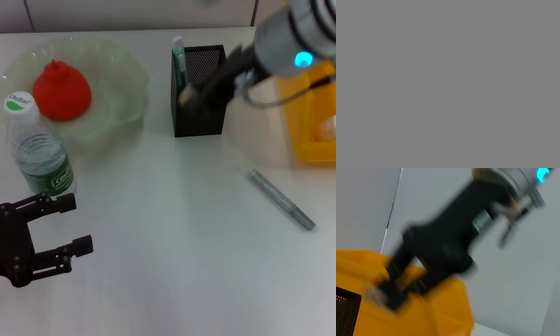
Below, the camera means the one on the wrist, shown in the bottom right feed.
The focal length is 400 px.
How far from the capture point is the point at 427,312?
487mm

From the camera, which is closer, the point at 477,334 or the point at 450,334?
the point at 450,334

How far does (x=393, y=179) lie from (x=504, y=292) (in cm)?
35.8

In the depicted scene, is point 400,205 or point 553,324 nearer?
point 400,205

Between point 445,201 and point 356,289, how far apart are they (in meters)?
0.44

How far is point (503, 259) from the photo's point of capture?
0.89m

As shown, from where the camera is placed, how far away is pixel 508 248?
0.88m

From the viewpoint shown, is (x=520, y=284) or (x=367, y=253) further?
(x=520, y=284)

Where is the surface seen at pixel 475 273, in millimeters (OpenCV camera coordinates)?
(62, 49, 909)

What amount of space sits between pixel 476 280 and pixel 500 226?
0.13m

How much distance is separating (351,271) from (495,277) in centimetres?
43.7

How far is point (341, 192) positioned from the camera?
2.440 feet

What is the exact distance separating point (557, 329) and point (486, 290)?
1941 mm

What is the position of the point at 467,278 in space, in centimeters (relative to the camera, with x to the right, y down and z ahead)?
(4.4, 6.0, 91.0)

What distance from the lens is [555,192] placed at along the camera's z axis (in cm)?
85.2

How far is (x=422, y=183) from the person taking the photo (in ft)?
3.05

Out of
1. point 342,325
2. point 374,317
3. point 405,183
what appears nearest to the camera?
point 342,325

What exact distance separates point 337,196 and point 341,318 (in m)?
0.40

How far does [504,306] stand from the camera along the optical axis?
0.89 metres

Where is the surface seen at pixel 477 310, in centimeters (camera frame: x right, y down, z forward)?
(6.7, 13.2, 90.9)

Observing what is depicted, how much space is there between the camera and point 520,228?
0.87 metres

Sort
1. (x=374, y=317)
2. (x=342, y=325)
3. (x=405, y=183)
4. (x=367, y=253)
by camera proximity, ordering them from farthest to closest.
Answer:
(x=405, y=183), (x=367, y=253), (x=374, y=317), (x=342, y=325)

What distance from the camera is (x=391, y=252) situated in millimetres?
960
